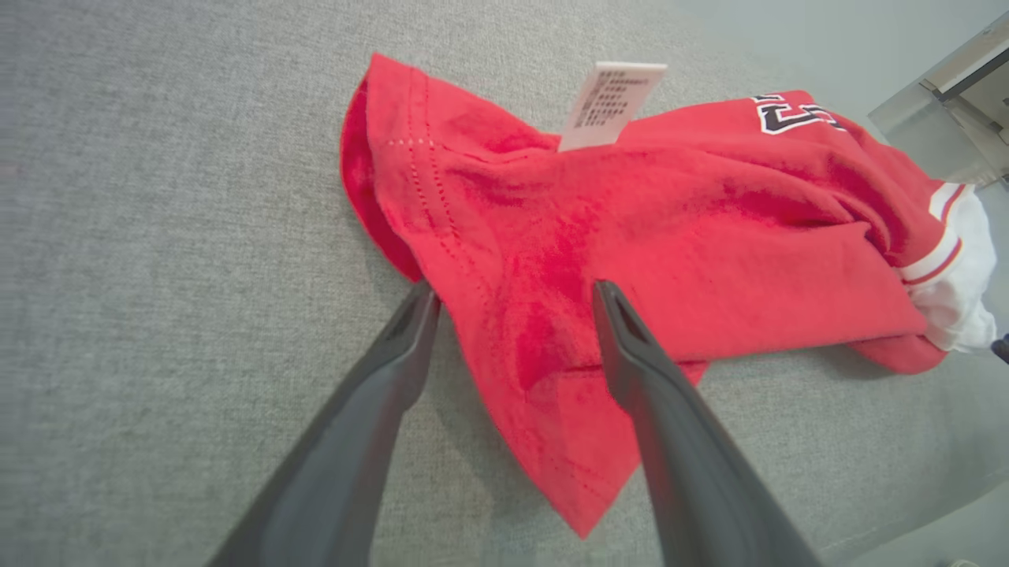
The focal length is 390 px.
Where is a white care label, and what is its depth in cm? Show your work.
Location: (618, 85)
Opposite edges: (572, 149), (634, 63)
Span in pixels = √((634 - 572)² + (149 - 63)²) = 106 px
Physical span ≈ 3.2 cm
Distance from the camera = focal length × physical span / span in pixels = 390 × 3.2 / 106 = 11.8 cm
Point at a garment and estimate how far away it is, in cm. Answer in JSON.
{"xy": [758, 221], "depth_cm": 15.8}
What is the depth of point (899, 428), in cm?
21.8
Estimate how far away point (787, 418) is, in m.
0.181
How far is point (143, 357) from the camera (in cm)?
10.0
